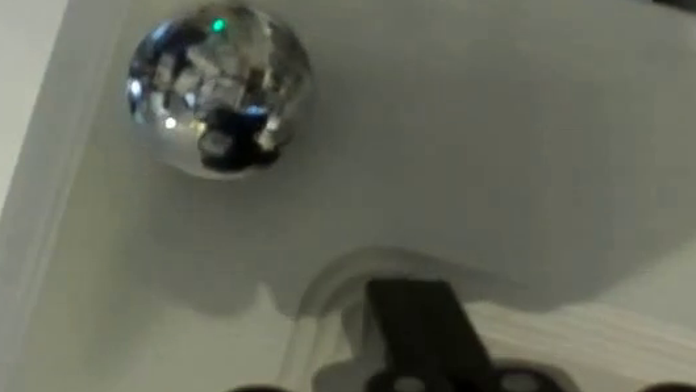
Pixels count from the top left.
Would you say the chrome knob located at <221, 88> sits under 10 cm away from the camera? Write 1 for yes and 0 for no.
0
